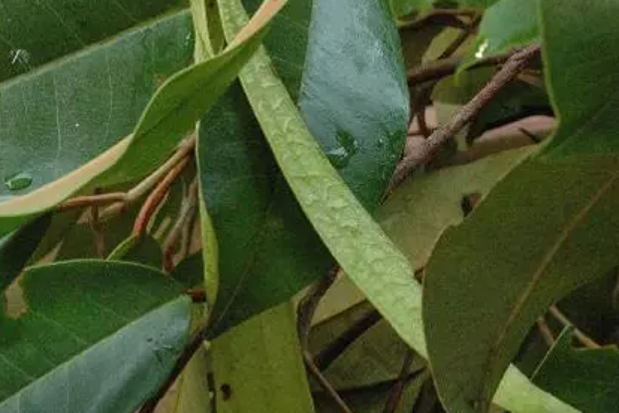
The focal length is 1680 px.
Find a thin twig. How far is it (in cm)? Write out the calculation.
Pixel: (464, 115)
Edge pixels: (389, 186), (537, 45)
Size in pixels = sqrt((537 - 389)^2 + (186 - 45)^2) = 204 px
Physical size: about 5.2 cm
Distance from the camera = focal length * physical size / size in pixels = 1680 * 5.2 / 204 = 42.8 cm
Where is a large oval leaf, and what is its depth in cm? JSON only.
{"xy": [329, 101], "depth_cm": 38.2}
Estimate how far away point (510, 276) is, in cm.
34.3
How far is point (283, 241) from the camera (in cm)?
37.1
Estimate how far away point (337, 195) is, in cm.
34.2
